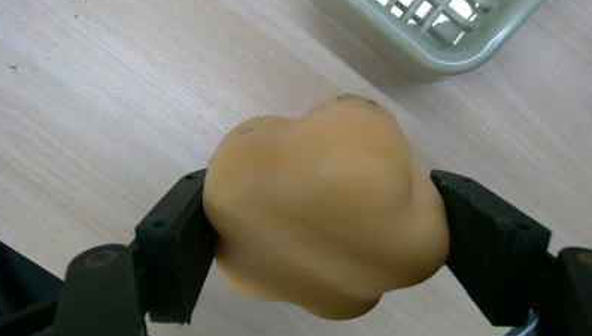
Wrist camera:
> So how far away from us is the pale wood table at <91, 87> in this picture? A rough figure will do. Don't use digits.
one hundred seventy millimetres
> From the camera, how far is point <206, 60>? A rough figure will do. Don't use digits.
one hundred sixty-two millimetres
> Relative to the camera, is point <120, 23> farther off than point <461, 274>?
yes
> Quick one: depth of point <407, 124>? A rough figure will do. Don't use digits.
one hundred sixty-two millimetres
> Which is closest to the camera between point <434, 97> and point <278, 280>?
point <278, 280>
> Measure point <120, 23> to point <278, 280>, straight line. A rough figure will do. Don't use digits.
one hundred fifty-four millimetres
> How far is the pale wood table at <91, 87> away from point <407, 124>? A rough figure will do. Don't use digits.
one hundred sixty-five millimetres
> What's the depth to point <328, 220>? A rough figure will do. Don't use digits.
seventy-one millimetres
